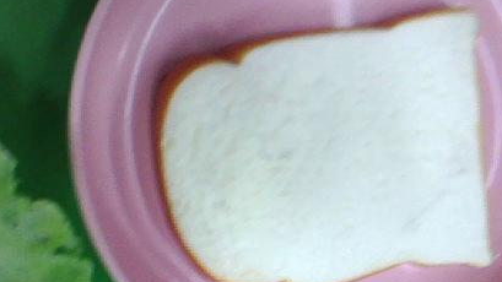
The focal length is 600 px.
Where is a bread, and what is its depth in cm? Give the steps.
Pixel: (320, 153)
Opposite edges: (160, 178), (480, 136)
Apparent size = √((480 − 160)² + (178 − 136)²) = 323 px
Actual size ≈ 12.4 cm
Distance = focal length × actual size / apparent size = 600 × 12.4 / 323 = 23.0 cm
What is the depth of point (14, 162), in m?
0.227
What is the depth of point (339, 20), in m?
0.240
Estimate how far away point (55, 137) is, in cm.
22.9
